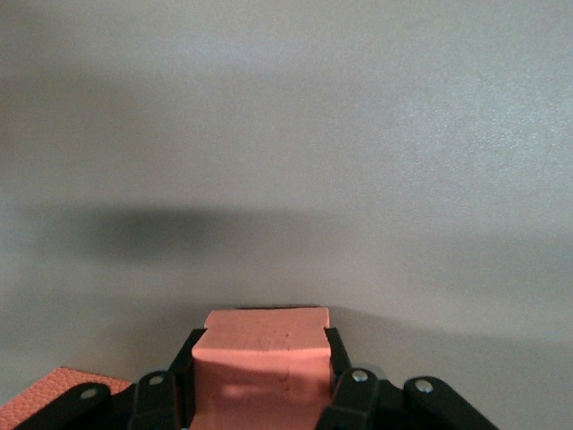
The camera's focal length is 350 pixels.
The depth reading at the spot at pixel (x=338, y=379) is 12 cm.
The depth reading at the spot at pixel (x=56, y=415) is 10 cm.
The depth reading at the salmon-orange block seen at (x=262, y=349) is 13 cm.
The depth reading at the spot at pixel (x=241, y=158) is 19 cm.
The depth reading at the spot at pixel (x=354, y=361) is 19 cm.
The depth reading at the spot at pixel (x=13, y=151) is 21 cm.
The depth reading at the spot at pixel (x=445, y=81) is 17 cm.
